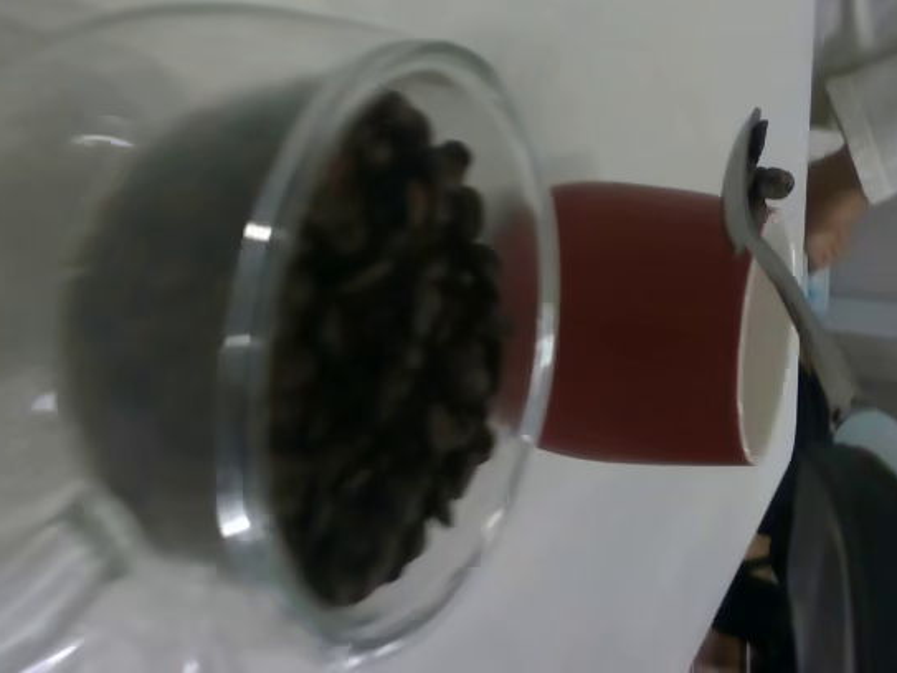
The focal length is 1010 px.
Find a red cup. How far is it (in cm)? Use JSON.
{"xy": [674, 329], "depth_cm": 28.4}
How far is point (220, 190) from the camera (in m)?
0.13
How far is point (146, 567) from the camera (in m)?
0.21
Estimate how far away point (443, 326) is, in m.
0.17
